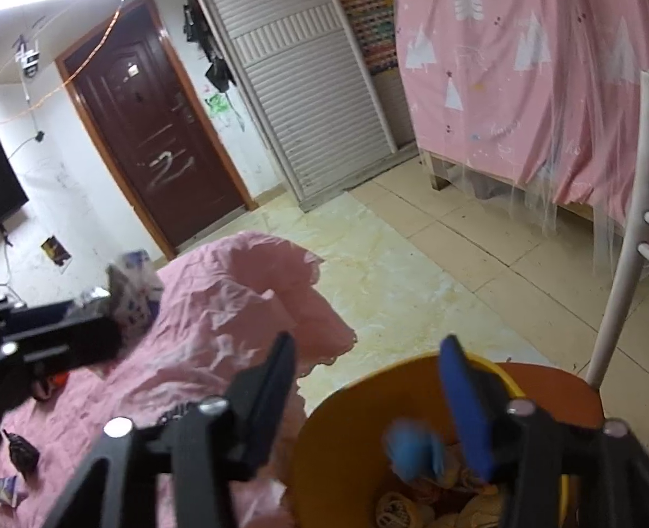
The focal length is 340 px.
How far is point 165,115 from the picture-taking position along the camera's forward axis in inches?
87.62

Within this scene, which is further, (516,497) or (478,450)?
(478,450)

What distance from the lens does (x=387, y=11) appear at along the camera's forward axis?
68.91 inches

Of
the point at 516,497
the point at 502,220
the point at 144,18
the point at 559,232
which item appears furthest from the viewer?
the point at 144,18

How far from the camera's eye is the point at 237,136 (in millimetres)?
2438

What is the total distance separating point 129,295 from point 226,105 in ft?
8.489

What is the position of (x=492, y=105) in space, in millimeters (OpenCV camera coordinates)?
(618, -604, 1048)

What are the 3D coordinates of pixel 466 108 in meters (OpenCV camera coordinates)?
(0.563, -0.638, 1.175)

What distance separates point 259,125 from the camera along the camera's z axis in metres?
1.879

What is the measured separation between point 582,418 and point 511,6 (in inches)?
46.96

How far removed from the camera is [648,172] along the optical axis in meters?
0.189

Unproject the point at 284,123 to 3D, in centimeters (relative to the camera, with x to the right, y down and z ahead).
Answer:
(-26.4, -85.8, 192.5)

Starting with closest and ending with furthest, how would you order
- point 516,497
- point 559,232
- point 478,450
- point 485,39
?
point 516,497 < point 478,450 < point 485,39 < point 559,232

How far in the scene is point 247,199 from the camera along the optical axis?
268.5cm

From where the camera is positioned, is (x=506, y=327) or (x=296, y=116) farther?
(x=296, y=116)

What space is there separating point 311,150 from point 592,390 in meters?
1.995

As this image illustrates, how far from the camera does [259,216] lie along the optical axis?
101.02 inches

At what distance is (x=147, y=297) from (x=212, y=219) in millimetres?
2778

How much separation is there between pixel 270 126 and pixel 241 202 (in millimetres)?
954

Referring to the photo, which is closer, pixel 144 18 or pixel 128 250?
pixel 144 18

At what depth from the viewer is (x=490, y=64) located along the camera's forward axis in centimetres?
96.3

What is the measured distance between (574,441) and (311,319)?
1.419ft

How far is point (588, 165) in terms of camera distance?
769mm
